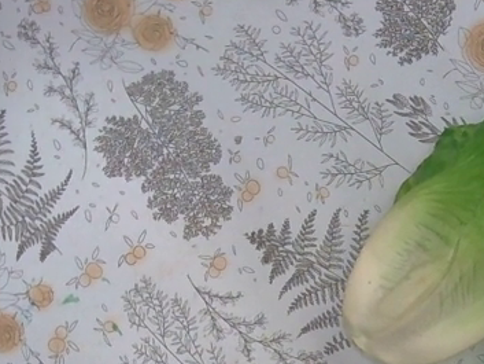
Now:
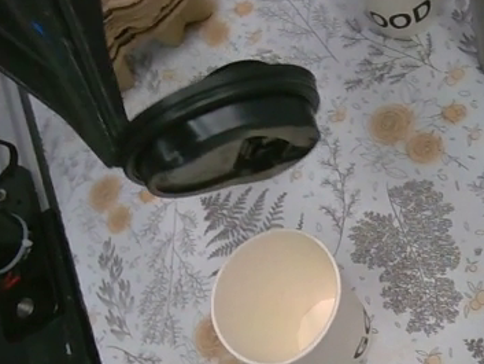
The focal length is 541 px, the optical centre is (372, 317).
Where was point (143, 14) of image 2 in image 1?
out of view
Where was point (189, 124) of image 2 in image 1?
moved
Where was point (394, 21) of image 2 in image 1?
out of view
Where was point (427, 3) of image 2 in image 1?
out of view
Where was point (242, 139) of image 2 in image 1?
out of view
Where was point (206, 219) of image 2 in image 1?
out of view
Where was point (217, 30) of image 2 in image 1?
out of view
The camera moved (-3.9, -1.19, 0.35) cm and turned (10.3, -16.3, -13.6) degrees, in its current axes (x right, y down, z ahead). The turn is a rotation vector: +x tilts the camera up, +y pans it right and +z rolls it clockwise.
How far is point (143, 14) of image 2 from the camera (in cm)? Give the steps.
In image 1: out of view, so can't triangulate
Depth ≈ 50.5 cm
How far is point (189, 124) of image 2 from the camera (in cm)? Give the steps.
In image 1: it moved, so can't triangulate
Depth ≈ 19.4 cm
